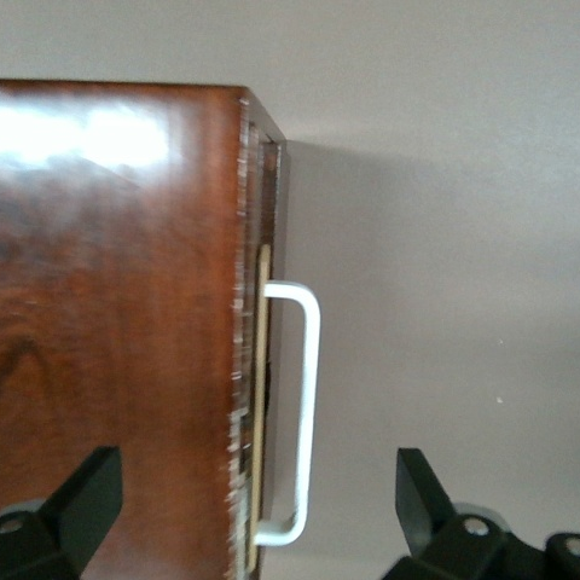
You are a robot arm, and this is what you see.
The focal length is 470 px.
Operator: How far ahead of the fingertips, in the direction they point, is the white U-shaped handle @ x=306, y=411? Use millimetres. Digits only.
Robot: 118
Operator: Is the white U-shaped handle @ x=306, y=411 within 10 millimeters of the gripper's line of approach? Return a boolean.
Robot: false
